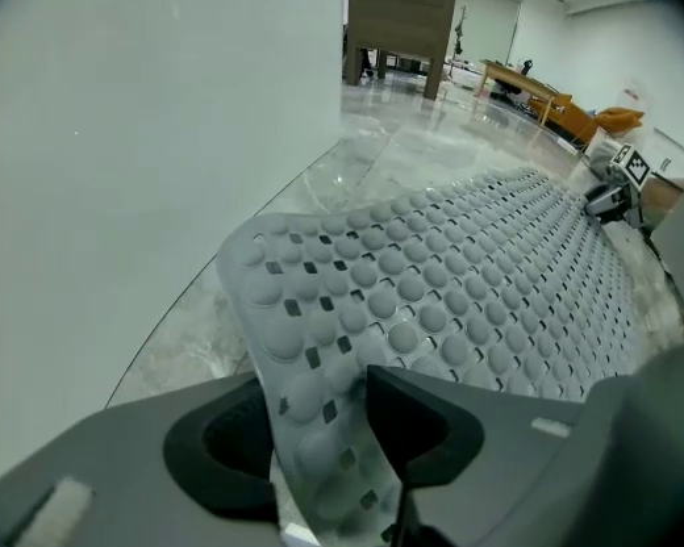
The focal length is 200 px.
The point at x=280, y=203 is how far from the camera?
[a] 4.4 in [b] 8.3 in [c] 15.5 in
[b]
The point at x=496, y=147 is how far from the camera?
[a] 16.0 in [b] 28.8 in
[a]
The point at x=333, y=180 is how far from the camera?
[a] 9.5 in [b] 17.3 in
[a]
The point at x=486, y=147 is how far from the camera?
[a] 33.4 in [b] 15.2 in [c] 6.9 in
[b]
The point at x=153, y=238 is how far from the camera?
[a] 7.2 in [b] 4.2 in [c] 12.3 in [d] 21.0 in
[b]
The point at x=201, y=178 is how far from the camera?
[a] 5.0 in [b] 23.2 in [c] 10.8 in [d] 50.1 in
[a]
